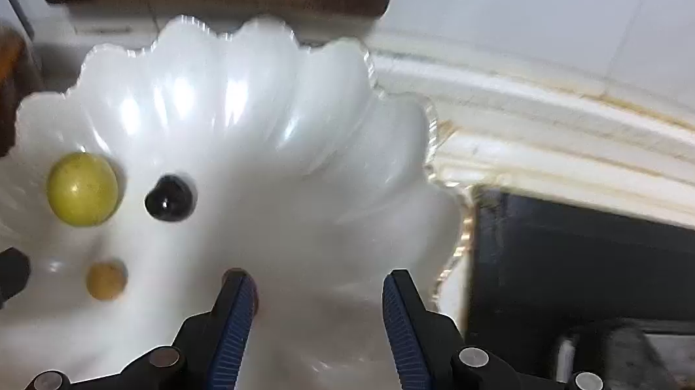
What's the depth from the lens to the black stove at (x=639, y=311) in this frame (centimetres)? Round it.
Its depth is about 18 centimetres.
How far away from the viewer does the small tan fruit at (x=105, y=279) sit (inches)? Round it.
The depth is 8 inches.
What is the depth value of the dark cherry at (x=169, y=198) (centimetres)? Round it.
About 22 centimetres.
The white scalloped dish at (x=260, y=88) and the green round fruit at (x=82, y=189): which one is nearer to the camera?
The green round fruit is nearer.
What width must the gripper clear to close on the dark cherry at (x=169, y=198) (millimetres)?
My estimate is 27 millimetres.
